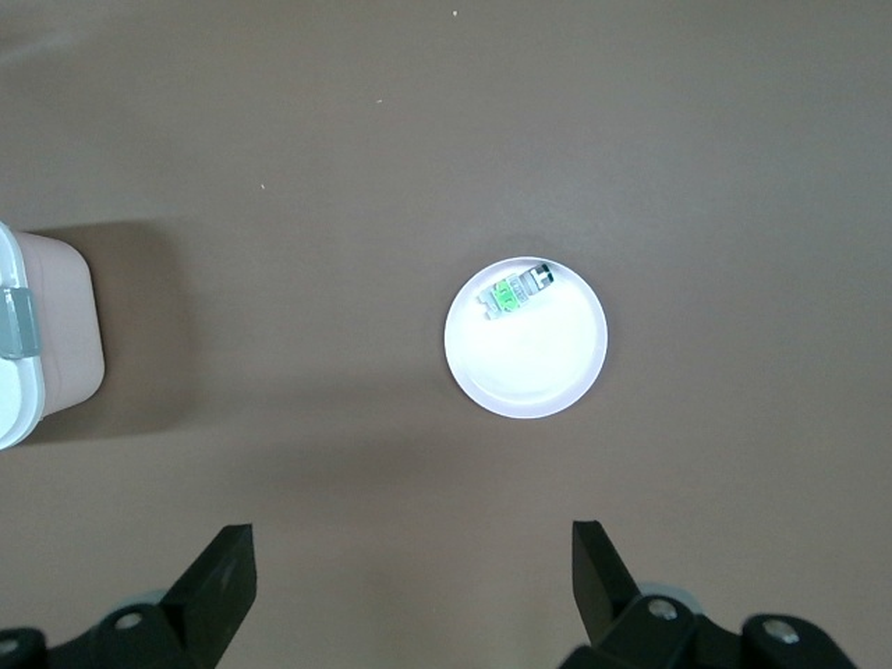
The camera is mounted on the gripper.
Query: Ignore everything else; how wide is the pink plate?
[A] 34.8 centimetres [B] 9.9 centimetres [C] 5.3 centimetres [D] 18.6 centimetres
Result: D
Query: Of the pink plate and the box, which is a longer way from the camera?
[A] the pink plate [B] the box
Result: A
